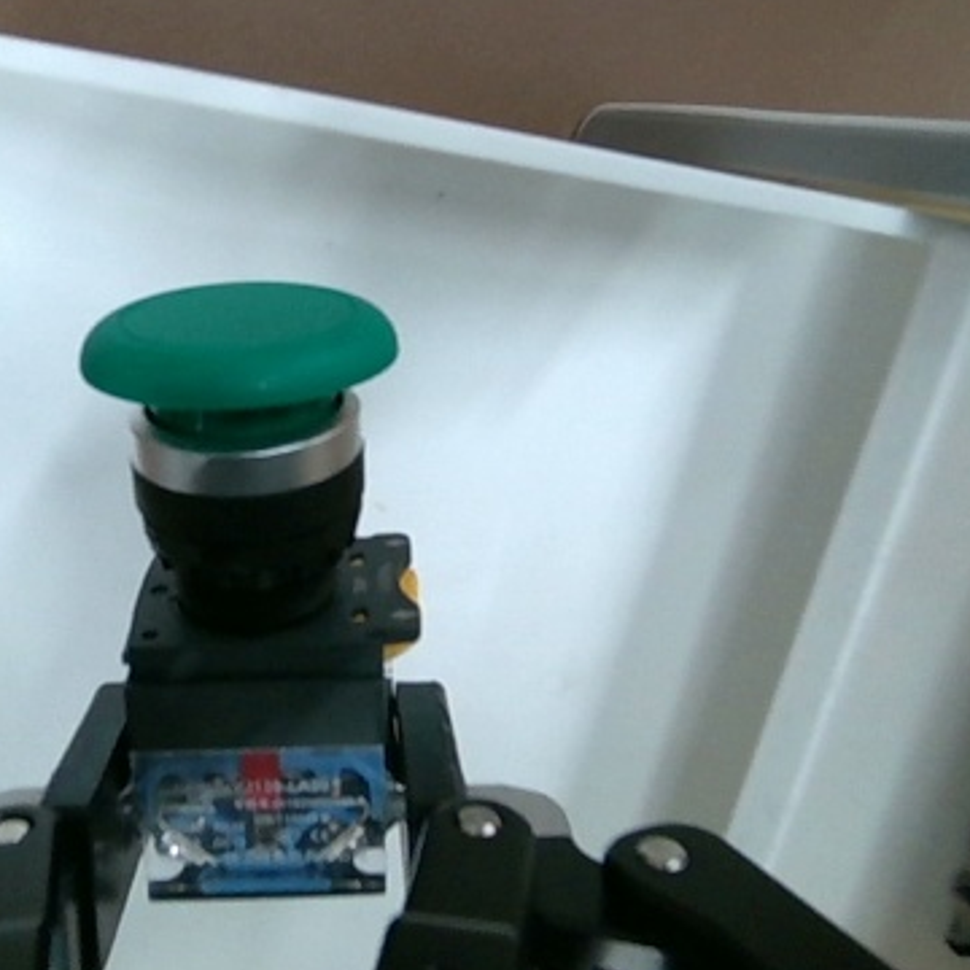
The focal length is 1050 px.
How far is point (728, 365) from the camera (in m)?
0.238
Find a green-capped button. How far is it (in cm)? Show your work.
Pixel: (238, 365)
Edges: (85, 376), (394, 353)
Apparent span = √((394 - 85)² + (376 - 353)²) = 310 px
Physical span ≈ 3.6 cm
Distance from the camera = focal length × physical span / apparent span = 1050 × 3.6 / 310 = 12.2 cm
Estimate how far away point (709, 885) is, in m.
0.102
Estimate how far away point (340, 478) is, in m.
0.124
